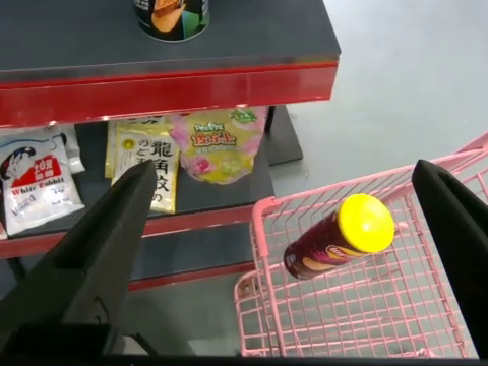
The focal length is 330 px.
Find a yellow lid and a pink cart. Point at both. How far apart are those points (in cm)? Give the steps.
Yellow lid: at (365, 220), depth ≈ 37.4 cm
Pink cart: at (376, 309), depth ≈ 110.9 cm
Gap in the image plane ≈ 46.3 cm
Depth gap = 110.9 - 37.4 = 73.5 cm
Straight-line distance = sqrt(gap in the image plane^2 + depth gap^2) = sqrt(46.3^2 + 73.5^2) = 86.9 cm
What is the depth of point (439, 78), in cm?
160.6
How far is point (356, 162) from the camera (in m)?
1.388
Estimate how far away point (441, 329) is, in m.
1.118
